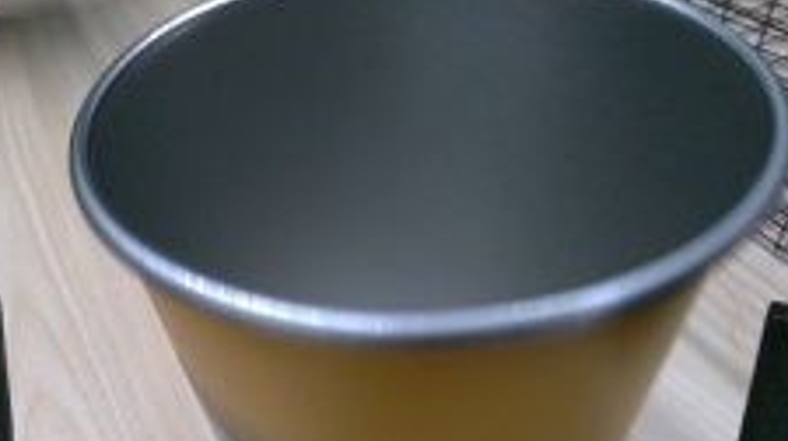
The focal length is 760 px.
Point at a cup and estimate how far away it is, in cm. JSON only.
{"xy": [429, 159], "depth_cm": 14.5}
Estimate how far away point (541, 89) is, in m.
0.127
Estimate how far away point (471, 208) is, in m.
0.148
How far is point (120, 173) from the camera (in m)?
0.104
